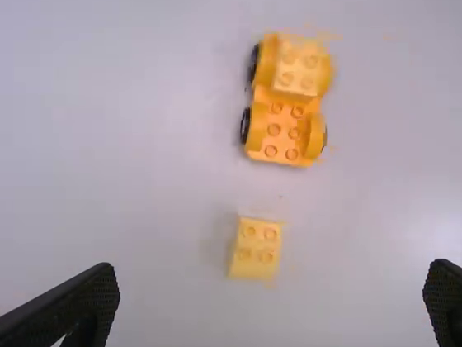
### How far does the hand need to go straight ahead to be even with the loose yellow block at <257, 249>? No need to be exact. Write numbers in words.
Eleven centimetres.

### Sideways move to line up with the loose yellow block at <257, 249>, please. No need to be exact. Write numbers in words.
One centimetre left.

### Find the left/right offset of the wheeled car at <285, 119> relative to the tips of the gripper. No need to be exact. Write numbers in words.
One centimetre right.

